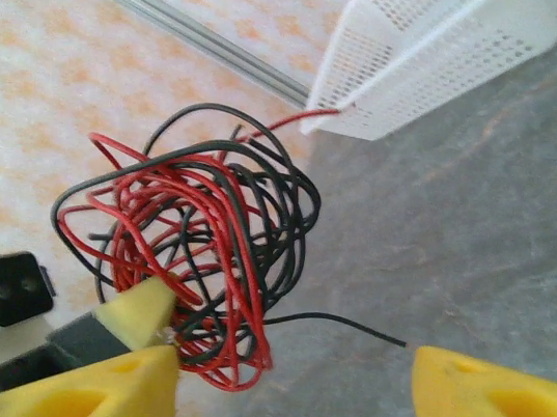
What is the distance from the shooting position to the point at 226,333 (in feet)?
0.638

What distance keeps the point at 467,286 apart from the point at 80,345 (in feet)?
0.918

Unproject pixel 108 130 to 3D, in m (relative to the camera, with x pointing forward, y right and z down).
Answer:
(0.757, -0.312, -0.144)

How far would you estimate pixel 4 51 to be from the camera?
714mm

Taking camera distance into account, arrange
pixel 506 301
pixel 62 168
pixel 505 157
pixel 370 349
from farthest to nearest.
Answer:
1. pixel 62 168
2. pixel 370 349
3. pixel 505 157
4. pixel 506 301

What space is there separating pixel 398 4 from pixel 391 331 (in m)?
0.477

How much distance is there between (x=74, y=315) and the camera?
0.686 meters

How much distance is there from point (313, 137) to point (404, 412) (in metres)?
0.678

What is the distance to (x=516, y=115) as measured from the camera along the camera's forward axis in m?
0.354

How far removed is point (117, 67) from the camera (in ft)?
2.561

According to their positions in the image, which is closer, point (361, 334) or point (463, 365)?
point (463, 365)

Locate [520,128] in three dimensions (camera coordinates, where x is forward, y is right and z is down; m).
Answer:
(0.343, 0.211, -0.070)

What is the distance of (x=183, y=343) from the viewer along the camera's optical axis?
0.722 feet

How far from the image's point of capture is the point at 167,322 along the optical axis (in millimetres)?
214

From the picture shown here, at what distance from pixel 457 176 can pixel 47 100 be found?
690 millimetres

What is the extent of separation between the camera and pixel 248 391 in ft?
2.029

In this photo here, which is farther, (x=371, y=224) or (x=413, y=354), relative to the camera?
(x=371, y=224)

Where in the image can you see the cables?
(193, 248)
